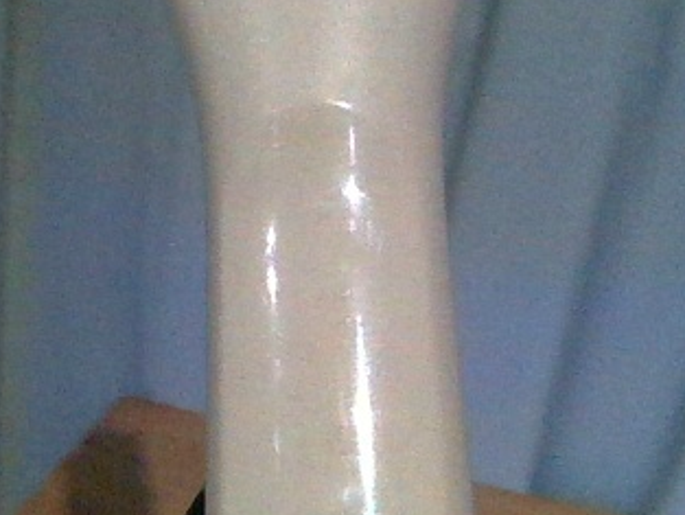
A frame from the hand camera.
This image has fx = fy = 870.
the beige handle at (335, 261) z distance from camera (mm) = 77
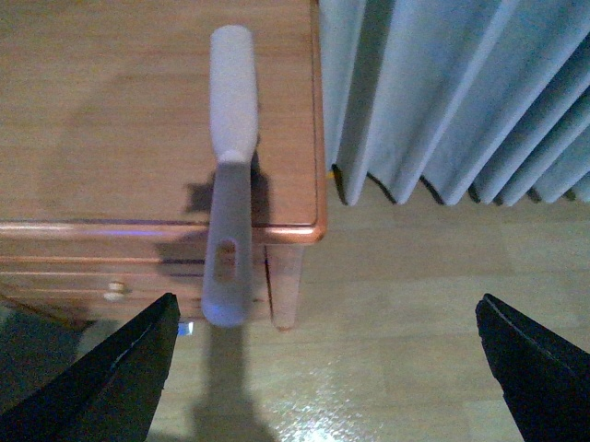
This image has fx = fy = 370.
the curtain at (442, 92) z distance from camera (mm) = 618
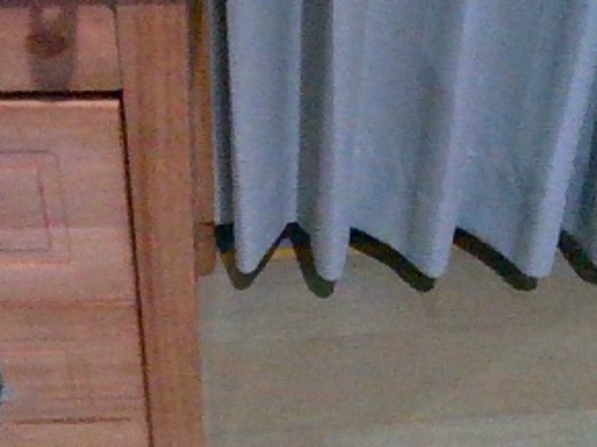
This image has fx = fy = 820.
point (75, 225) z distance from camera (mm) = 510
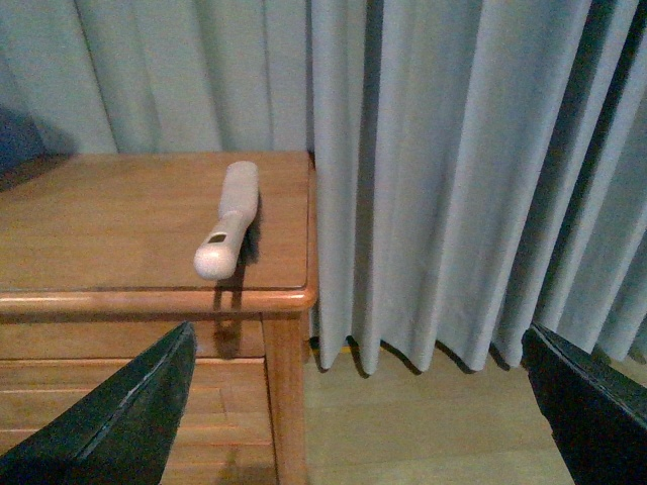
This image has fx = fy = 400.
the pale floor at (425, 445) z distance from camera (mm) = 802
